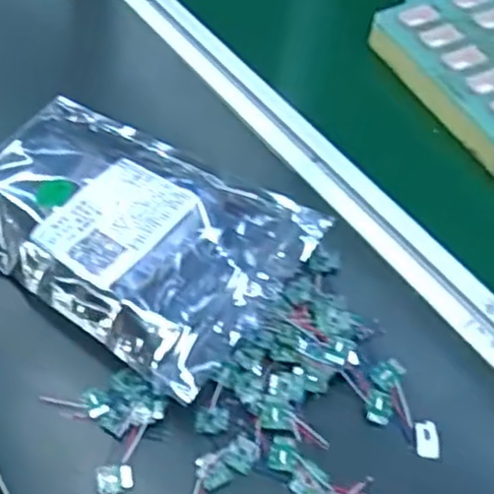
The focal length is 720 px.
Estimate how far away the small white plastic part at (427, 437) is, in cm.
43.3
